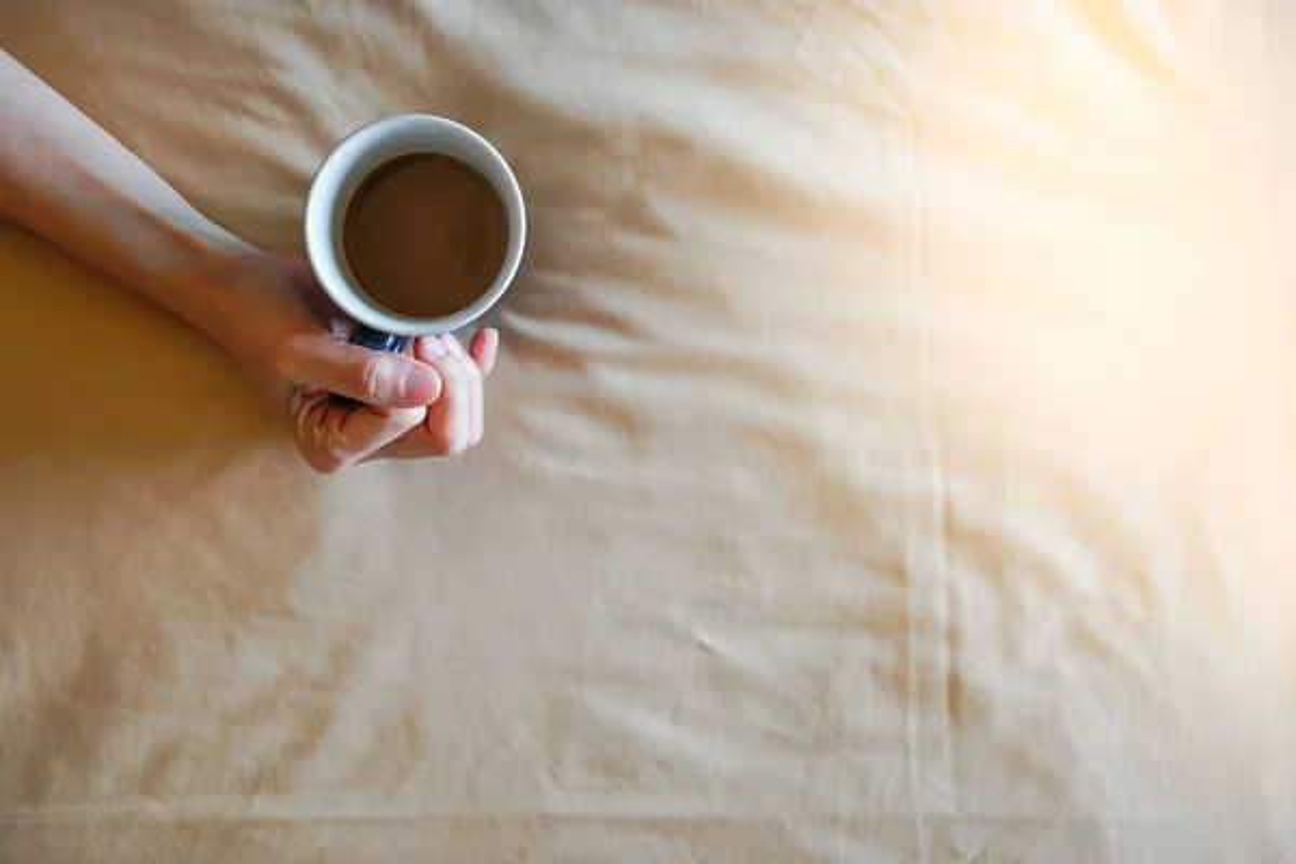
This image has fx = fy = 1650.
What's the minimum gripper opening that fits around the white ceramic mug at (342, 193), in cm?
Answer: ~8 cm.
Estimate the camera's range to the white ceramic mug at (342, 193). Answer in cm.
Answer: ~63 cm.
